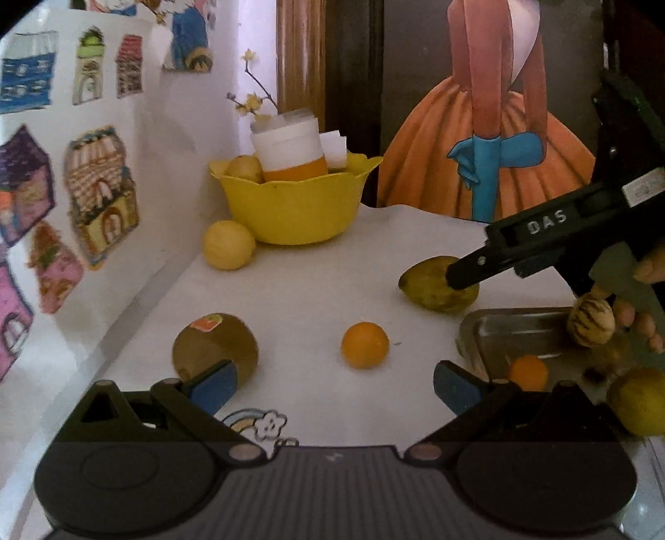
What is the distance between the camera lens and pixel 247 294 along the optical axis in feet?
0.985

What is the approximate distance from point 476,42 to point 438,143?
27.5 centimetres

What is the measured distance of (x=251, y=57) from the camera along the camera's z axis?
1.178 feet

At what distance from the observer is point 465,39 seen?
46.3cm

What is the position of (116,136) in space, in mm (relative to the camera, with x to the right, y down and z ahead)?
(-183, -127, 186)

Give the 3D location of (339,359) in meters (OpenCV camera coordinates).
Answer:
(0.003, 0.055, 0.234)

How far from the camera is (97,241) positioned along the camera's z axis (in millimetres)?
184

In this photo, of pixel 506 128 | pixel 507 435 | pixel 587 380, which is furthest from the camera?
pixel 506 128

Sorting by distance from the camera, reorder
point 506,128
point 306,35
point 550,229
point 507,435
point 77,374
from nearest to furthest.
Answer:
point 507,435, point 550,229, point 77,374, point 306,35, point 506,128

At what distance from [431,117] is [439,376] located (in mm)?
642

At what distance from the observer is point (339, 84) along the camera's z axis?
0.565m

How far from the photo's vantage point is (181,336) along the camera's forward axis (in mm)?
184

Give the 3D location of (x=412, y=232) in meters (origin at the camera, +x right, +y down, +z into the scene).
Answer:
(0.109, -0.078, 0.423)

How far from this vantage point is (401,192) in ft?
2.298

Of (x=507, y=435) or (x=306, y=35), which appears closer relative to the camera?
(x=507, y=435)

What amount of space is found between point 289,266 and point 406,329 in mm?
152

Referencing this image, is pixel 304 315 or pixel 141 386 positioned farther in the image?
pixel 304 315

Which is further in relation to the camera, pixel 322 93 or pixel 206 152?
pixel 322 93

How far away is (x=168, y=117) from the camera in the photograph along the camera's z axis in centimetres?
25.6

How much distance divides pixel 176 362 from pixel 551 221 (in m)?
0.230

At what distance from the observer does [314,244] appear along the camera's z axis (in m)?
0.388

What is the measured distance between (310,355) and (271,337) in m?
0.038

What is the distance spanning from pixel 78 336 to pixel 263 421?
0.150m
